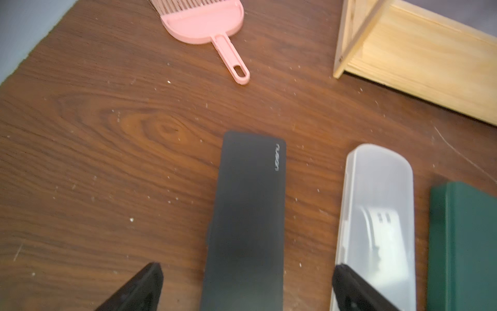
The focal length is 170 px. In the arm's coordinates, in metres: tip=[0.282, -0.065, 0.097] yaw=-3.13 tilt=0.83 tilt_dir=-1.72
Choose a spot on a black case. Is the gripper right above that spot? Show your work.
Black case: pixel (246, 238)
Spot straight below the gripper: (237, 254)
Error right in the picture ~ 0.007 m
Error up in the picture ~ 0.011 m
Picture right, in the arm's axes = (cos(yaw), sin(yaw)) = (cos(-3.13), sin(-3.13)) = (-1.000, -0.012)
Picture up, in the arm's axes = (-sin(yaw), cos(yaw)) = (0.012, -1.000)
Move = error right * picture right + error up * picture up = 0.007 * (-1.000, -0.012) + 0.011 * (0.012, -1.000) = (-0.007, -0.011) m
New position = tip + move = (0.282, -0.065) + (-0.007, -0.011) = (0.275, -0.076) m
Length of the move = sqrt((-0.007)**2 + (-0.011)**2) = 0.013 m
Lined up (within 0.02 m)? 0.013 < 0.02, so yes
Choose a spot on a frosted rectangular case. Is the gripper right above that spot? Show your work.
Frosted rectangular case: pixel (375, 245)
Spot straight below the gripper: (237, 254)
Error right in the picture ~ 0.143 m
Error up in the picture ~ 0.003 m
Picture right, in the arm's axes = (cos(yaw), sin(yaw)) = (cos(-3.13), sin(-3.13)) = (-1.000, -0.012)
Picture up, in the arm's axes = (-sin(yaw), cos(yaw)) = (0.012, -1.000)
Move = error right * picture right + error up * picture up = 0.143 * (-1.000, -0.012) + 0.003 * (0.012, -1.000) = (-0.143, -0.005) m
New position = tip + move = (0.282, -0.065) + (-0.143, -0.005) = (0.139, -0.070) m
Length of the move = sqrt((-0.143)**2 + (-0.005)**2) = 0.143 m
Lined up (within 0.02 m)? 0.143 >= 0.02, so no
